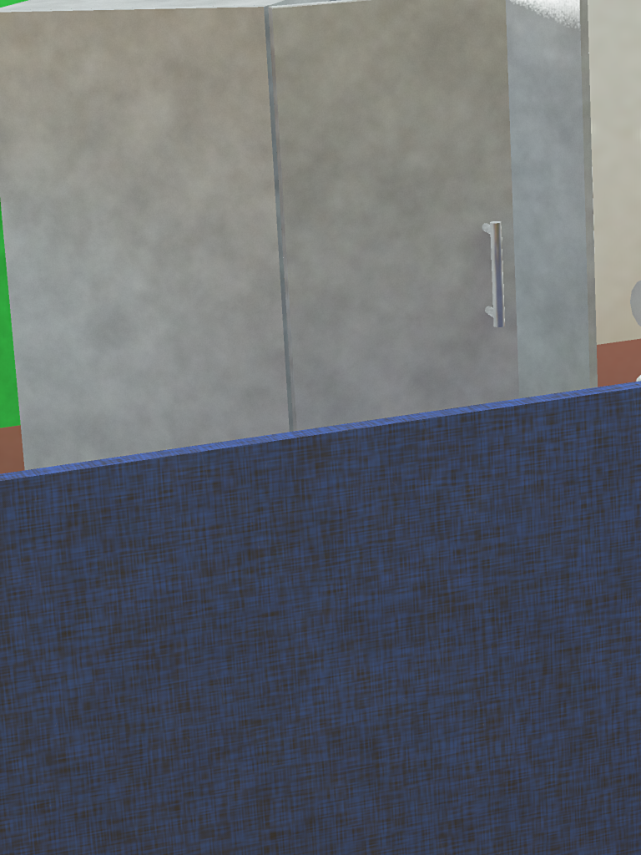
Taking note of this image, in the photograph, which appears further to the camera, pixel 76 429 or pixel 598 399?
pixel 76 429

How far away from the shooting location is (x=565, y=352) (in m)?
2.75

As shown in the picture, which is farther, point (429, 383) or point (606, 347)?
point (606, 347)

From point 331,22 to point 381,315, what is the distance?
289 millimetres

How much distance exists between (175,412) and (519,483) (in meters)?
0.47

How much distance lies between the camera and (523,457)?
6.989 ft

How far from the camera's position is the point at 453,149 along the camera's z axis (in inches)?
95.21

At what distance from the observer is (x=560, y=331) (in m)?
2.75

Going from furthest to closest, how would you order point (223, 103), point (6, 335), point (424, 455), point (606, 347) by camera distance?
point (6, 335)
point (606, 347)
point (223, 103)
point (424, 455)

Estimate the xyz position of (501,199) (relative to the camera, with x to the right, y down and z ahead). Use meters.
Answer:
(0.177, -0.223, 2.445)

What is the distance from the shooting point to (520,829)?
7.271 ft

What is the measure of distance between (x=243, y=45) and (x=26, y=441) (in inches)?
18.87

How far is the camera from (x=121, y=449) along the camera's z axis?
2.52 metres

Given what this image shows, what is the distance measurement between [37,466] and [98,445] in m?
0.07

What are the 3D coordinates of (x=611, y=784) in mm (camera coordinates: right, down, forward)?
(261, 320, 2237)

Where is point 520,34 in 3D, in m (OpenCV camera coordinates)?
(0.216, -0.424, 2.692)

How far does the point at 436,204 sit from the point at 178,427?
0.34 meters

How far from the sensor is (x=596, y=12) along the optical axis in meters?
6.64

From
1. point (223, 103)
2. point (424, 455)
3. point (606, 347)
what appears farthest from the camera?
point (606, 347)

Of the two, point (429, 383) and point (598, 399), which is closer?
point (598, 399)

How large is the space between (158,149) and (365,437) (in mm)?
479

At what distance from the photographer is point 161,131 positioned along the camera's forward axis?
2408 millimetres

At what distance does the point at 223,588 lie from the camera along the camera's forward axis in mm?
2067
